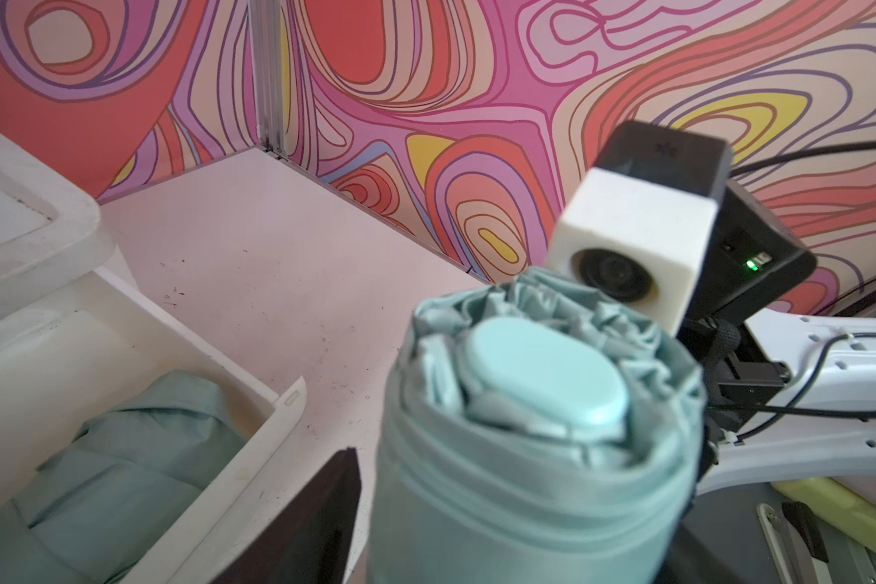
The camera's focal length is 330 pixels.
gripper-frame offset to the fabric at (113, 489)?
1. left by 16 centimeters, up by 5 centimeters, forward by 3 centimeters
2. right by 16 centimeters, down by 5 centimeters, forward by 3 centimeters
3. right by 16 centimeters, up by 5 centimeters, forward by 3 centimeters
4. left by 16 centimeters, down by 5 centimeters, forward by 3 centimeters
4

